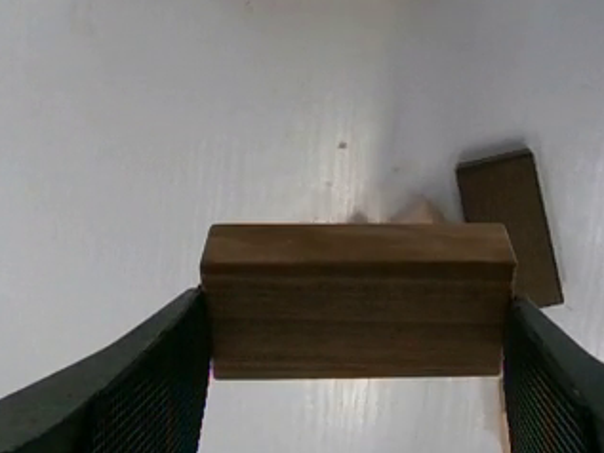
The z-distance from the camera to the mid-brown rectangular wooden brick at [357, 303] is 14.0 cm.
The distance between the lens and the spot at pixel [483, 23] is 27.1 cm.
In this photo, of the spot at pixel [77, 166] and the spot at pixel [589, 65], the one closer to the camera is the spot at pixel [589, 65].
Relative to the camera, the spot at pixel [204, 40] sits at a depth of 29.5 cm.
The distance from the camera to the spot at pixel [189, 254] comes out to 31.5 cm.
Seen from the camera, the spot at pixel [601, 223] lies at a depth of 27.7 cm.
